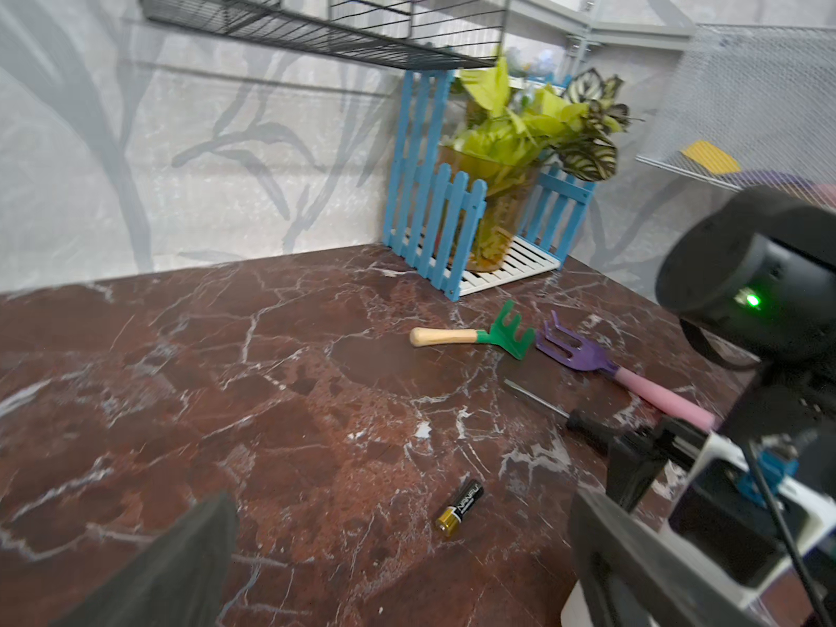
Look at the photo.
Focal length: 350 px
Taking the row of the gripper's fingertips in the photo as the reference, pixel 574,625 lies below it.
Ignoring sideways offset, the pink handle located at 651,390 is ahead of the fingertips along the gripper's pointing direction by 275 mm.
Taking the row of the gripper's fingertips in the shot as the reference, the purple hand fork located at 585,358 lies above it.
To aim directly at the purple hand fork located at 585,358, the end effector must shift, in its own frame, down.
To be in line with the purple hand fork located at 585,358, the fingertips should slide 247 mm right.
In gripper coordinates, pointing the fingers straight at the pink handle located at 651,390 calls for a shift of 301 mm right and 183 mm down.
